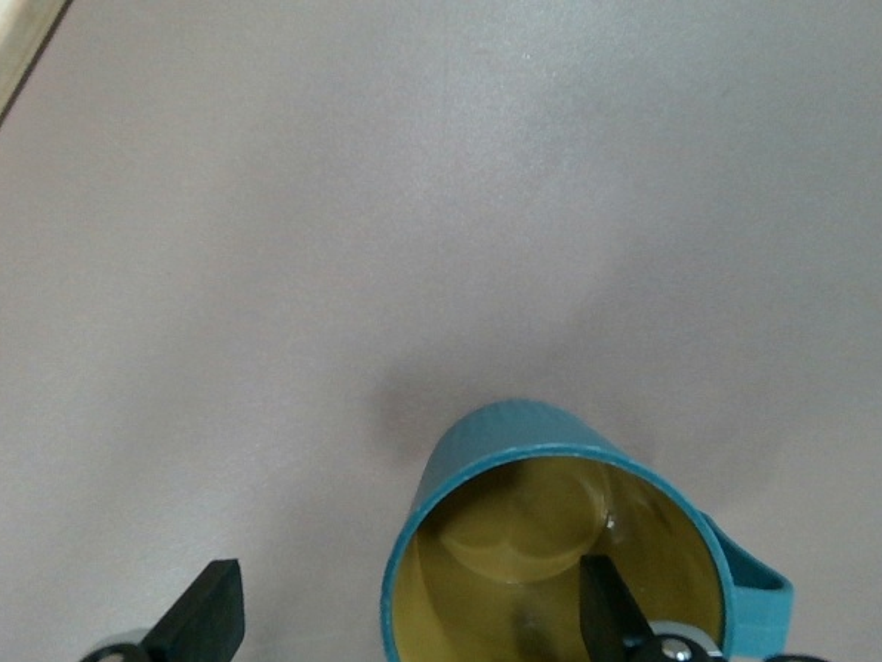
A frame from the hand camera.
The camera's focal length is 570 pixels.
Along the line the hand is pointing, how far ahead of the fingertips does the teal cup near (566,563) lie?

2.0in

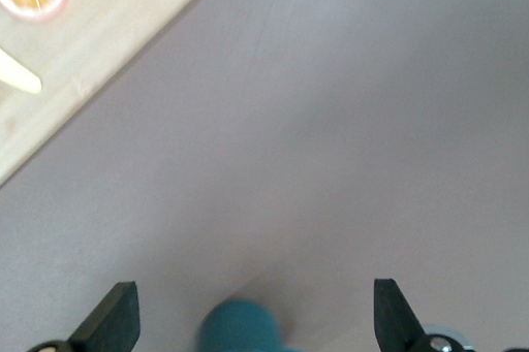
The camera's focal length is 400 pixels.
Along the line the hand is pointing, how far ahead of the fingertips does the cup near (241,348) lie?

4.7in

